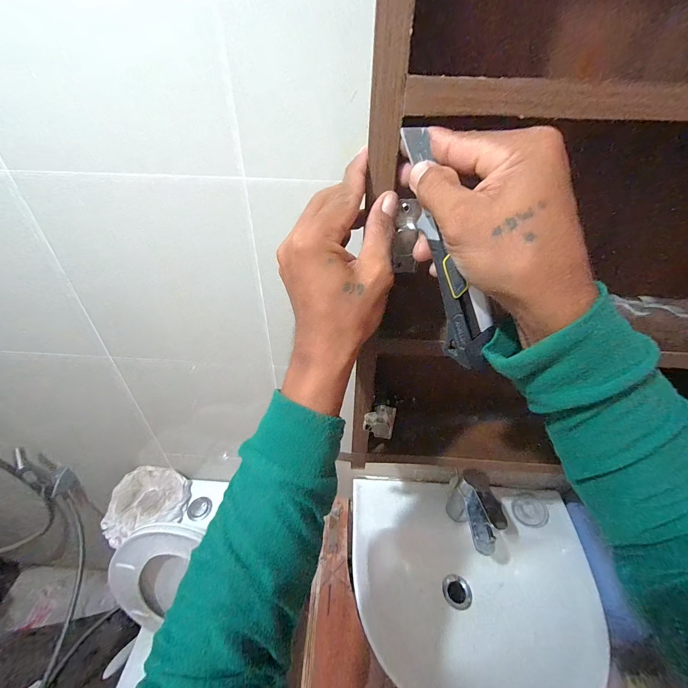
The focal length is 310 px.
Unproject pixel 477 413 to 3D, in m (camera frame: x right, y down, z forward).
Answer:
(0.222, 0.115, 0.518)

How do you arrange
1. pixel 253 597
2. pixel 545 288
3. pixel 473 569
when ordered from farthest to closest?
pixel 473 569 → pixel 253 597 → pixel 545 288

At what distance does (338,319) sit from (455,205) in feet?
0.337

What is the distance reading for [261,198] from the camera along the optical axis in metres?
0.404

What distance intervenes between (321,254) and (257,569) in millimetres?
212

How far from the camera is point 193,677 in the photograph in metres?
0.173

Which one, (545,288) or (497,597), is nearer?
(545,288)

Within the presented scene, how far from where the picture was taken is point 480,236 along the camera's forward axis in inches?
7.08

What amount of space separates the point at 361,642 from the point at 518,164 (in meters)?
0.773

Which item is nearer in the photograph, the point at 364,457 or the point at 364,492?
the point at 364,457

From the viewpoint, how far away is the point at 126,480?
2.437ft

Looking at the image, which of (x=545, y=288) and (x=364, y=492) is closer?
(x=545, y=288)

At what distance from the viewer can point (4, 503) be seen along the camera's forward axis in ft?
3.654

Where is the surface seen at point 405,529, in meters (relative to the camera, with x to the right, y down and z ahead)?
(0.144, 0.434, 0.732)

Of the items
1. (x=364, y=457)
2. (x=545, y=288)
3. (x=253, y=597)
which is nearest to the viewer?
(x=545, y=288)

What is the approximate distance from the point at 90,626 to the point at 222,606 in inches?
50.62

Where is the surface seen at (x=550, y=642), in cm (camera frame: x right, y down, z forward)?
(37.0, 53.4, 55.8)

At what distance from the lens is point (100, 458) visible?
911 millimetres

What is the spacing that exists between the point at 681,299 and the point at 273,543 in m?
0.570

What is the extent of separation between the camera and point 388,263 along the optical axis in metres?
0.229

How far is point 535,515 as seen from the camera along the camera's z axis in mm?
676

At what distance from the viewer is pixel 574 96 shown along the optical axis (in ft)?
0.676

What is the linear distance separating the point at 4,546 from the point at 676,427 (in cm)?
181.1
